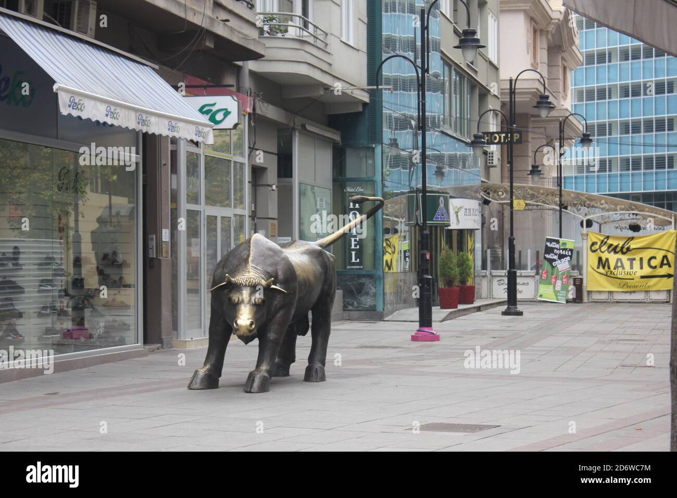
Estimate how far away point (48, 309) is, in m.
14.047
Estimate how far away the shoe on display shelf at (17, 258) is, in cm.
1328.9
